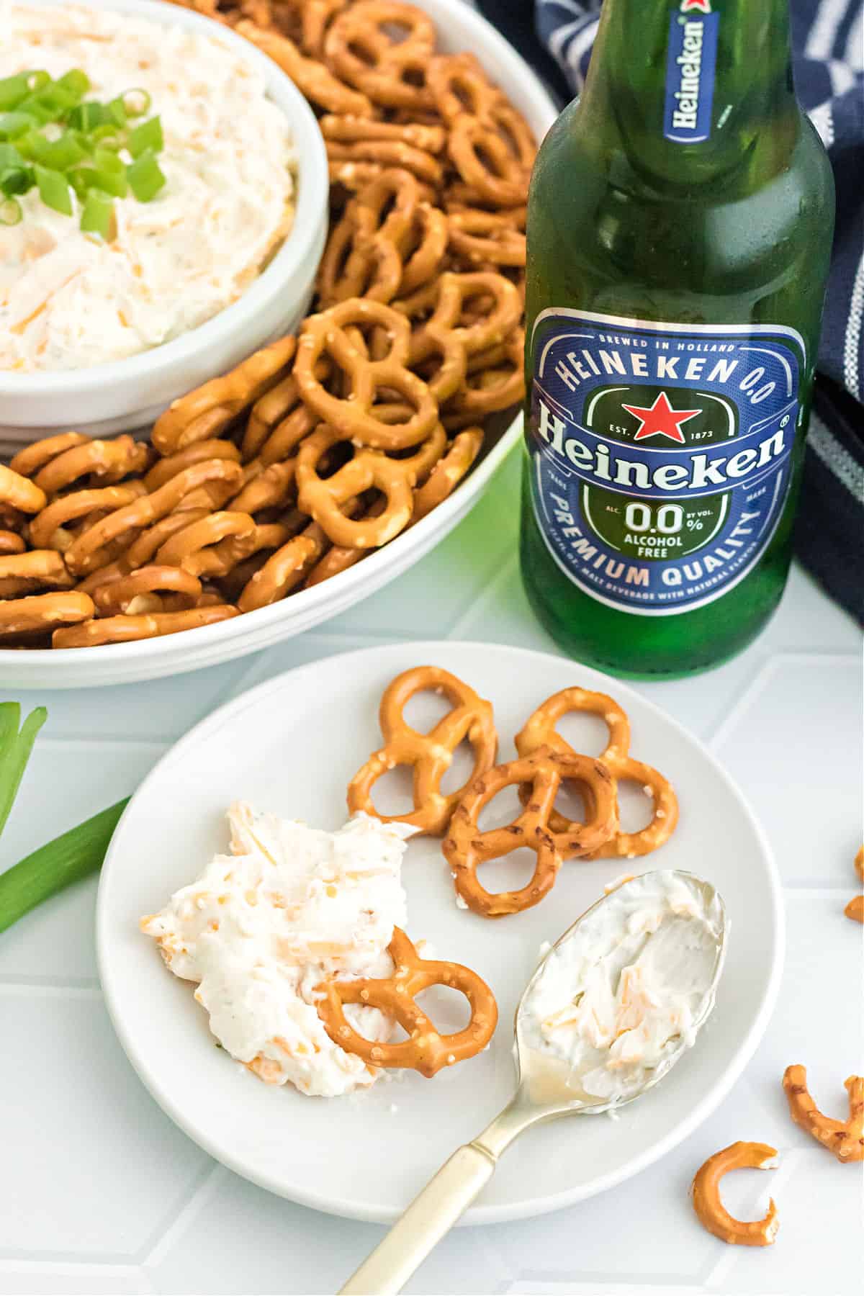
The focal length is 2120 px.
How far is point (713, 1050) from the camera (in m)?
0.39
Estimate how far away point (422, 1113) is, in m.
0.39
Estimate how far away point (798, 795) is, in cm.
45.4
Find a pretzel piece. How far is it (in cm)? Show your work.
Location: (139, 628)
Edges: (53, 641), (235, 612)
Size in pixels = √((235 - 53)² + (641 - 612)²) = 184 px
Physical size ≈ 3.8 cm
Distance from the camera = focal length × physical size / size in pixels = 2120 × 3.8 / 184 = 43.8 cm
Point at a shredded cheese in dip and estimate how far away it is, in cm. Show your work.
Location: (289, 939)
Edges: (266, 1080), (307, 829)
Size in pixels = √((307 - 266)² + (1080 - 829)²) = 254 px
Physical size ≈ 4.8 cm
Distance from the camera = focal length × physical size / size in pixels = 2120 × 4.8 / 254 = 40.1 cm
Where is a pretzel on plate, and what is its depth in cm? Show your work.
Location: (410, 1012)
Edges: (317, 1006), (496, 1017)
Size in pixels = √((496 - 317)² + (1017 - 1006)²) = 179 px
Physical size ≈ 3.3 cm
Distance from the camera = focal length × physical size / size in pixels = 2120 × 3.3 / 179 = 39.1 cm
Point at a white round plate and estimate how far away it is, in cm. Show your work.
Location: (455, 1104)
Edges: (103, 902), (776, 985)
Size in pixels = √((776 - 103)² + (985 - 902)²) = 678 px
Physical size ≈ 13.1 cm
Distance from the camera = focal length × physical size / size in pixels = 2120 × 13.1 / 678 = 41.0 cm
